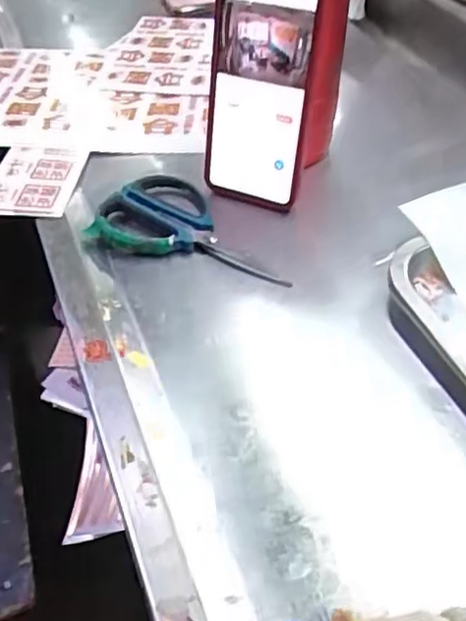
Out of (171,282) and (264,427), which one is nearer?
(264,427)

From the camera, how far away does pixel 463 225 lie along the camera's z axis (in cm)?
50.2

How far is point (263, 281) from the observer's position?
0.475m

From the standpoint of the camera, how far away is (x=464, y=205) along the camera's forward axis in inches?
19.84

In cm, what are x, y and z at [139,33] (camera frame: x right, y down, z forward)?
(-11.7, -34.6, 81.8)

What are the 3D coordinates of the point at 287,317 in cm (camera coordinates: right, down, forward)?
(3.7, 0.5, 45.3)

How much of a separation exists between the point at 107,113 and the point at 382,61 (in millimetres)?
334

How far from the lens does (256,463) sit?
373 mm

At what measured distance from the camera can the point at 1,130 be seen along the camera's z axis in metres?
0.620

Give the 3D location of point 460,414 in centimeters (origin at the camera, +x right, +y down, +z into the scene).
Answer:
(13.3, 6.1, 39.3)

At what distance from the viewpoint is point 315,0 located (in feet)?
1.503

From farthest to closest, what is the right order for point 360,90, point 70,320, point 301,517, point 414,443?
point 360,90 > point 70,320 > point 414,443 > point 301,517

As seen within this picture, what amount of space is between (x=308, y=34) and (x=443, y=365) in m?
0.246

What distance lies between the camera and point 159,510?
350mm

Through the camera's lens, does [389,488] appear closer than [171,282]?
Yes

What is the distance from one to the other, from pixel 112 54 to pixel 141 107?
0.133 metres

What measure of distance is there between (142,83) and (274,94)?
0.892 ft

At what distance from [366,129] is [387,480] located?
526 mm

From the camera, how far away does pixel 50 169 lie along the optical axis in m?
0.578

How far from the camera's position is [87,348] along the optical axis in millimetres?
430

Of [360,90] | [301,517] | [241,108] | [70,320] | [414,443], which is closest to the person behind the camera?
[301,517]

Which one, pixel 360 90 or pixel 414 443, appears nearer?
pixel 414 443

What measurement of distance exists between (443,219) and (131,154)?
0.285 meters
